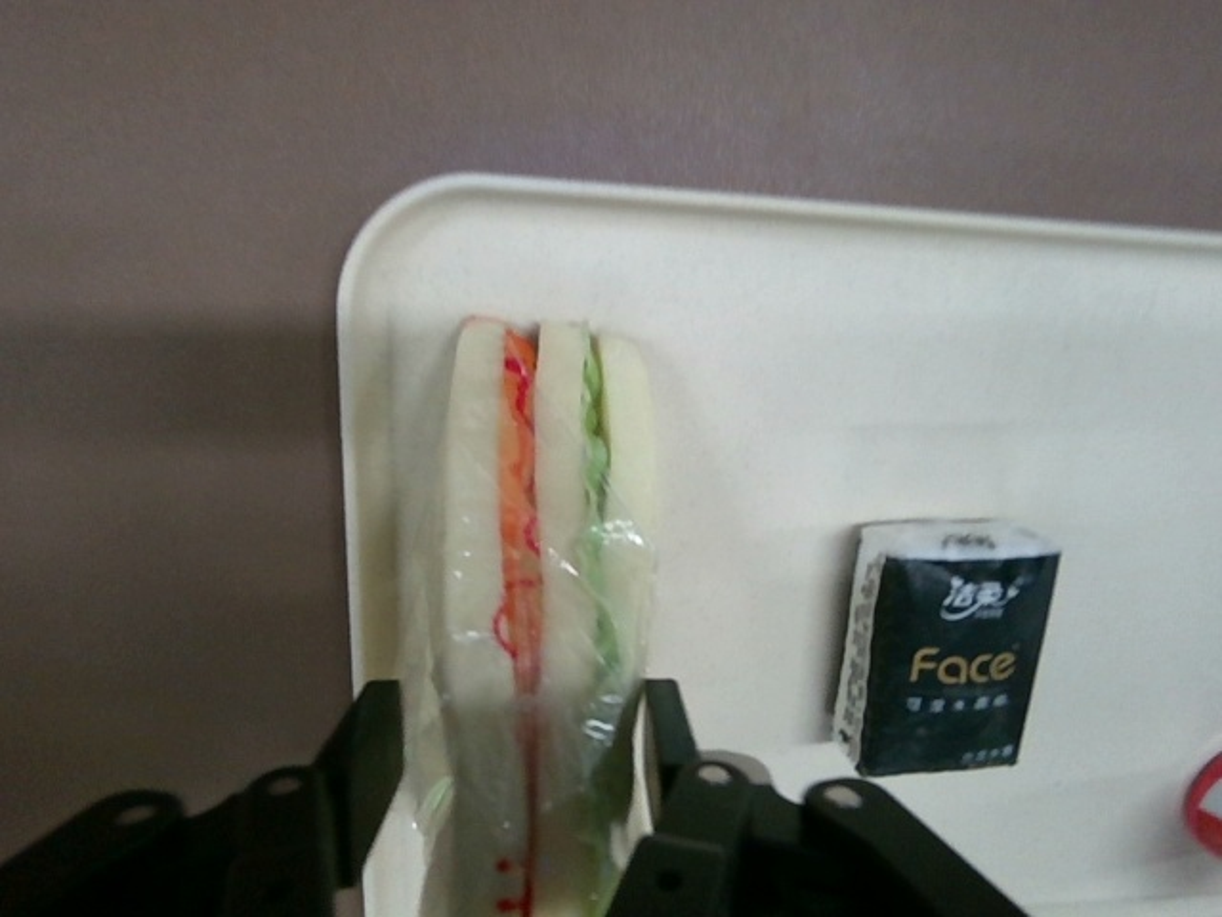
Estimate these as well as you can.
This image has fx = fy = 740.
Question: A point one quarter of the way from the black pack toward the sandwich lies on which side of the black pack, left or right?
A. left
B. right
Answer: A. left

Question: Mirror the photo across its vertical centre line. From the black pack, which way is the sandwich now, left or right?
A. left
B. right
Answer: B. right

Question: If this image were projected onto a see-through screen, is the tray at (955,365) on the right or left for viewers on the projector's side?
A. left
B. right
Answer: B. right

